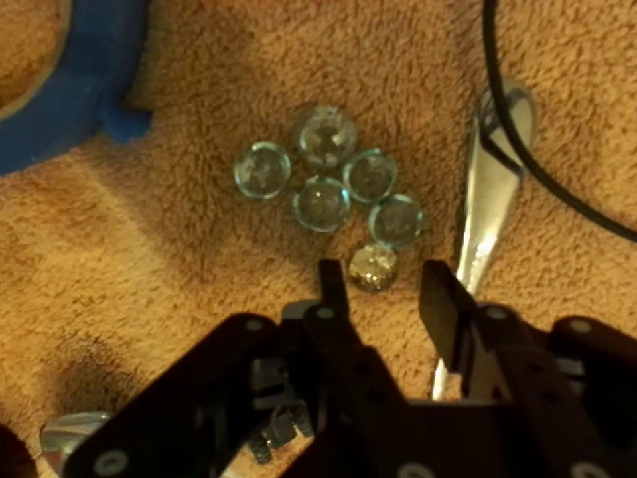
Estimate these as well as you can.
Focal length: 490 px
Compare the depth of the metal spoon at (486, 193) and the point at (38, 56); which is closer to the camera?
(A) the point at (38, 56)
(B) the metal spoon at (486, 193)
(A) the point at (38, 56)
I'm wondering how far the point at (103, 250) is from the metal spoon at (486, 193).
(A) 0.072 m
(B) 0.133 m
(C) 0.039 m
(B) 0.133 m
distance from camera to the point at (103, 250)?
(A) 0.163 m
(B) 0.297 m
(A) 0.163 m
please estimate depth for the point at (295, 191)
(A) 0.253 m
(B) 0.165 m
(B) 0.165 m
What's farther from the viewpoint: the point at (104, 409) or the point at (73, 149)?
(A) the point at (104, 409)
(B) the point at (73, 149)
(A) the point at (104, 409)
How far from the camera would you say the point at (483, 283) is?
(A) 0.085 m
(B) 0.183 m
(B) 0.183 m
